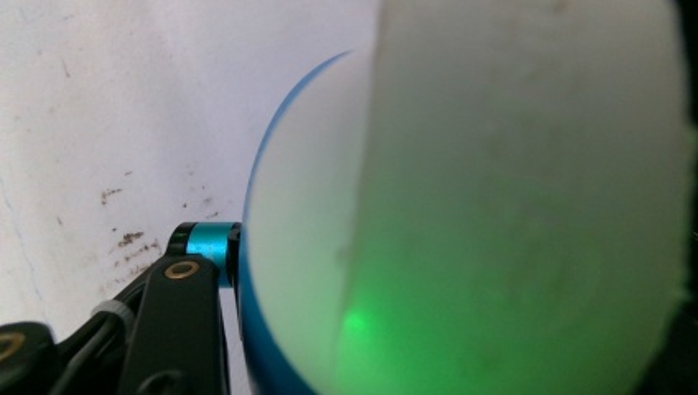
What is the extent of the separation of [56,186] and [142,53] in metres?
0.108

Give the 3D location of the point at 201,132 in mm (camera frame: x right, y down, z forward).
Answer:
(-102, -45, 245)

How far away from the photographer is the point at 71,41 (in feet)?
0.831

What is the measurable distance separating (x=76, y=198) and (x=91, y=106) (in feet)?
0.213

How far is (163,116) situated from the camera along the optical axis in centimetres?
24.6

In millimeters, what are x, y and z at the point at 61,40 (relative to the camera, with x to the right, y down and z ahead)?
(-205, -112, 253)

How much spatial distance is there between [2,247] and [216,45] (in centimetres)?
19.2

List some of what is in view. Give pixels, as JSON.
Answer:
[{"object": "bottle", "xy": [461, 206]}]

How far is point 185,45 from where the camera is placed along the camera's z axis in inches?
10.10

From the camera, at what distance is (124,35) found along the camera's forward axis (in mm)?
256

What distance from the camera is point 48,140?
24.0 centimetres

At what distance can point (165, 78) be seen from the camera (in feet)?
0.825

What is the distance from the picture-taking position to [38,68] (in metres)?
0.249

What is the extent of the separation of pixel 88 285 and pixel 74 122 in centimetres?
11.1

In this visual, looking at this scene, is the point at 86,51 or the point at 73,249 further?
the point at 86,51

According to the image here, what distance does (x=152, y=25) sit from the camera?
10.16 inches

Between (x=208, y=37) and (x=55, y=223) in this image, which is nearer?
(x=55, y=223)

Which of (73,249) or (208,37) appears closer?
(73,249)
